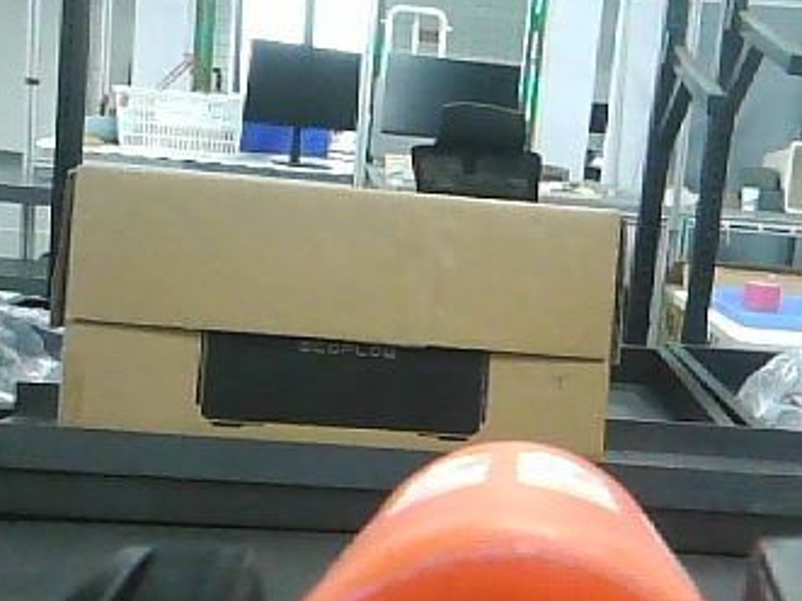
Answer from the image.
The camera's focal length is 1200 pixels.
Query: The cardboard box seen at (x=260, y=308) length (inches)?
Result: 17.2 in
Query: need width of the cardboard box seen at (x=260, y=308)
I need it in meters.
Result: 0.207 m
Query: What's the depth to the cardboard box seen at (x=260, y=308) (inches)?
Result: 38.2 in
